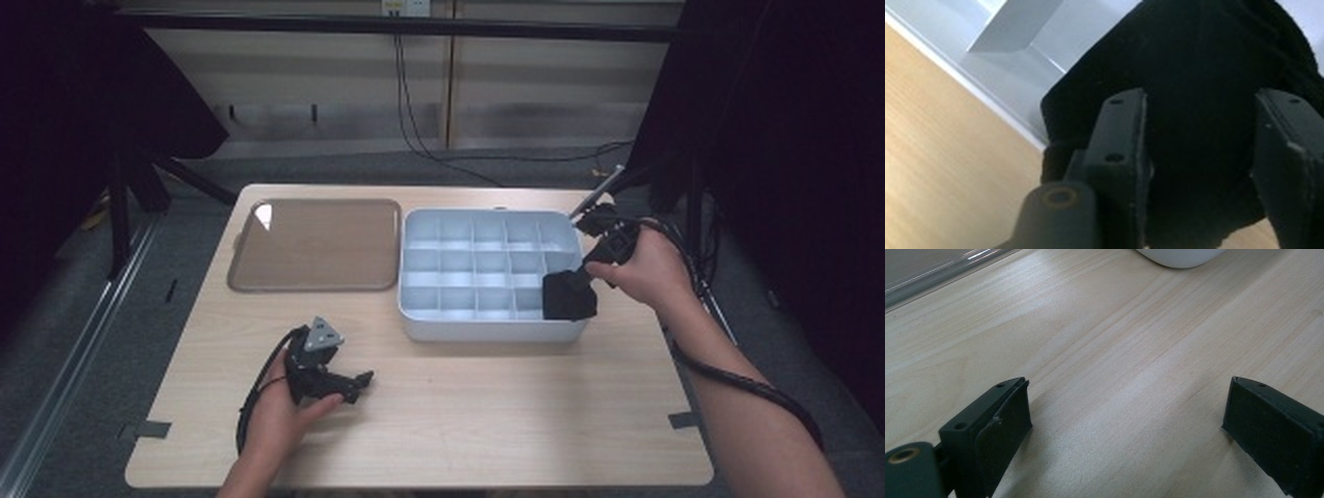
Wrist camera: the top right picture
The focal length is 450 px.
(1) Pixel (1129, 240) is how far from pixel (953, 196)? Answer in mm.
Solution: 200 millimetres or so.
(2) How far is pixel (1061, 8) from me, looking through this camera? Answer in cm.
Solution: Depth: 22.8 centimetres.
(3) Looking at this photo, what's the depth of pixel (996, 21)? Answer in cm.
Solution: Close to 18.4 centimetres.
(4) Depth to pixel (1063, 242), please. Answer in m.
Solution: Maybe 0.062 metres.
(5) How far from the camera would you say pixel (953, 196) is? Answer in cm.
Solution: 25.6 centimetres from the camera.
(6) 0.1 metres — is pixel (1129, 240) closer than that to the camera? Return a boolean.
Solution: true
